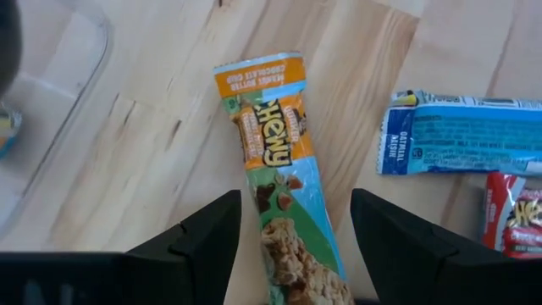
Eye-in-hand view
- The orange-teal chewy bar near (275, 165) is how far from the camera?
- About 12.2 cm
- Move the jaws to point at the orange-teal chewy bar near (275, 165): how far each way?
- Left by 0.9 cm, then up by 0.9 cm
